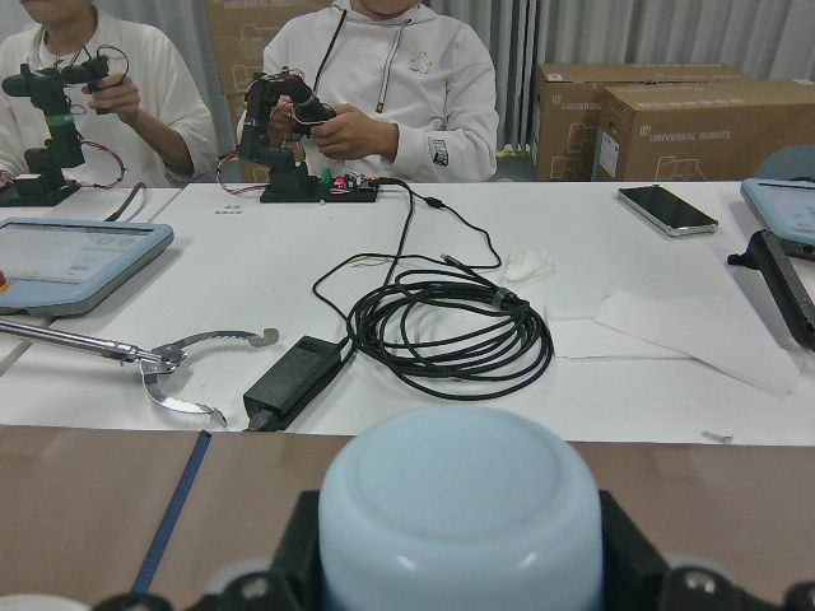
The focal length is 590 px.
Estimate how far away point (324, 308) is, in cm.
73.2
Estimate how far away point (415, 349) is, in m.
0.65
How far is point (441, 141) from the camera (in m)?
1.23
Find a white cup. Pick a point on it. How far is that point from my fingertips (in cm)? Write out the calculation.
Where the fingertips would meet: pixel (453, 518), depth ≈ 16.0 cm
White cup: pixel (456, 508), depth ≈ 11.1 cm
Forward = object depth - fingertip depth = 11.1 - 16.0 = -4.9 cm
Right of the fingertips ≈ -0.3 cm
Down from the fingertips ≈ -2.0 cm
Distance = √(forward² + right² + down²) = √((-4.9)² + (-0.3)² + (-2.0)²) = 5.3 cm
